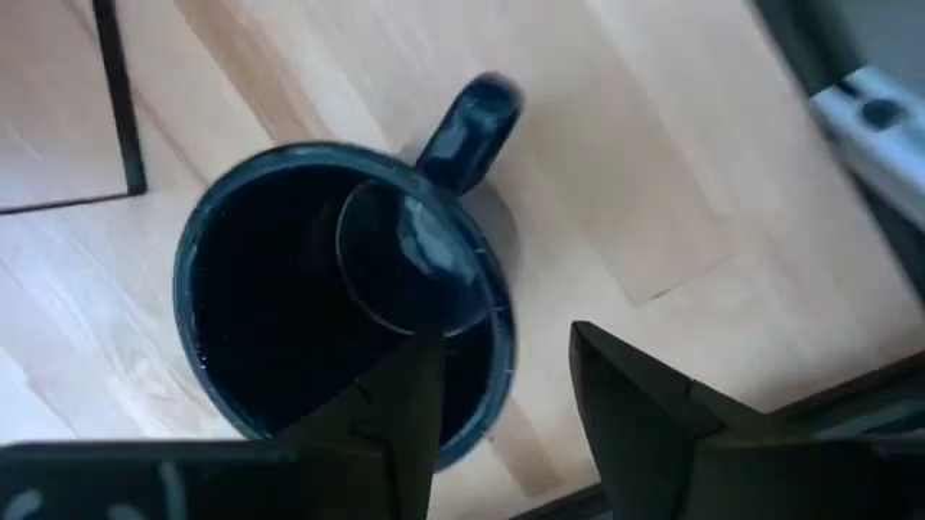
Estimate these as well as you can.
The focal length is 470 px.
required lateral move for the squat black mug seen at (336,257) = left
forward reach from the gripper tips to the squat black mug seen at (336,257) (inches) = 3.6
